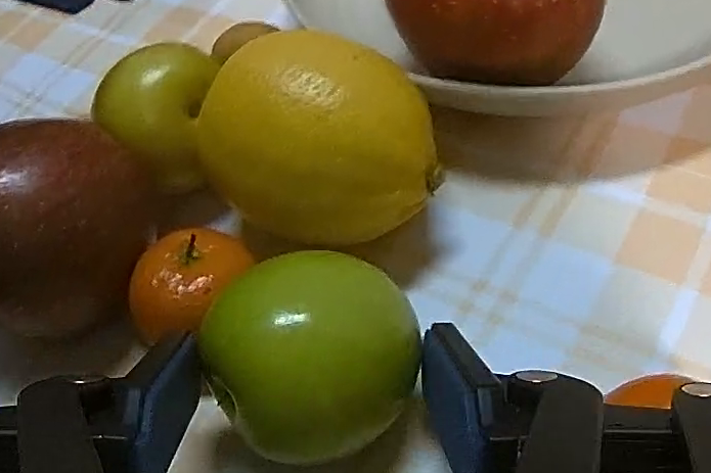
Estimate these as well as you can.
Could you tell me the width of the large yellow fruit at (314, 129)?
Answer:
6 centimeters.
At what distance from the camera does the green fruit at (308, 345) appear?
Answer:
13 centimeters.
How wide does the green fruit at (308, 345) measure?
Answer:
4 centimeters.
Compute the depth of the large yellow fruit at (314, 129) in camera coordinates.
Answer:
18 centimeters.
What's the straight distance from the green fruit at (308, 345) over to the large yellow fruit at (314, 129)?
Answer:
7 centimeters.
